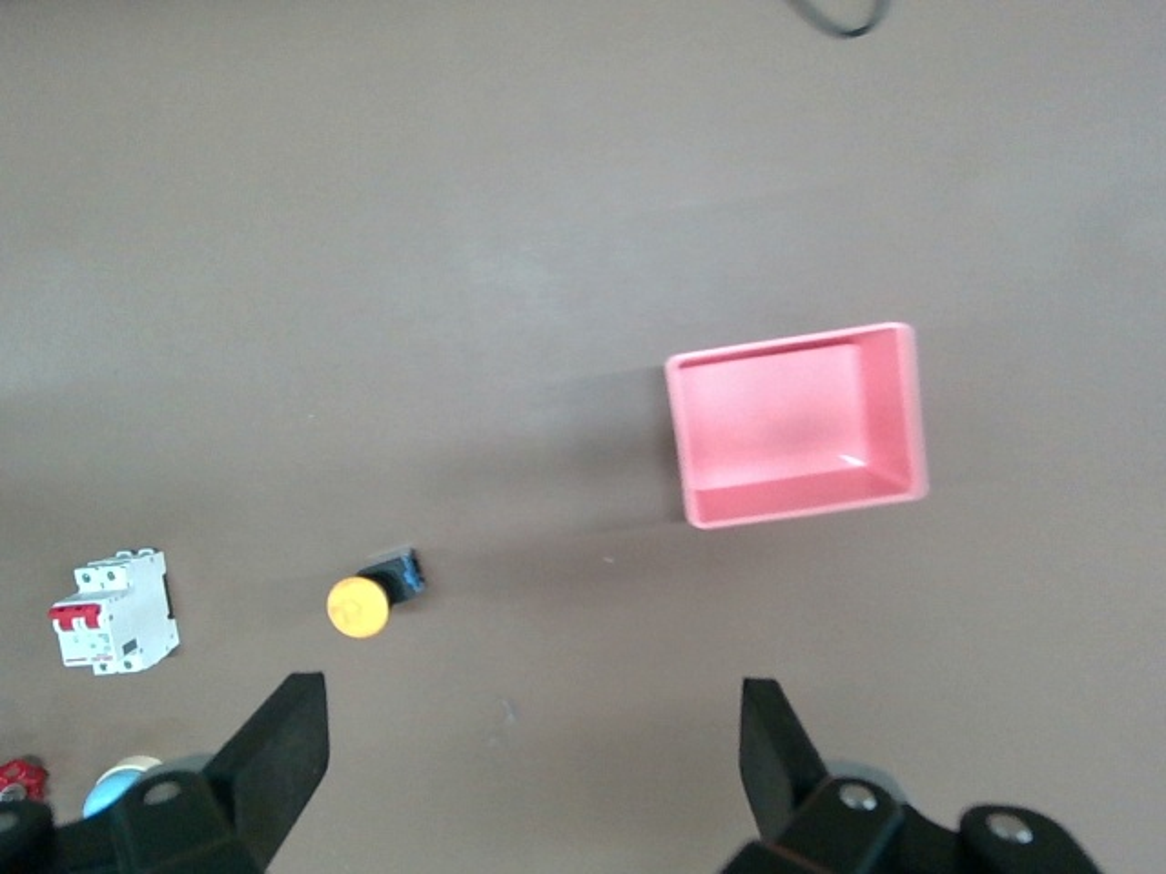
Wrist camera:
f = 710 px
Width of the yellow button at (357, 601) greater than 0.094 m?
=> No
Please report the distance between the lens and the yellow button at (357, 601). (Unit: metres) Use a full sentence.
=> The yellow button at (357, 601) is at a depth of 0.438 m.
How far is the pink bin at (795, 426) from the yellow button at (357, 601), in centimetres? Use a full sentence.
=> Measured point to point, the pink bin at (795, 426) and the yellow button at (357, 601) are 31.4 cm apart.
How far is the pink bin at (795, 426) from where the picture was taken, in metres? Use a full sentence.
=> In camera coordinates, the pink bin at (795, 426) has a depth of 0.495 m.
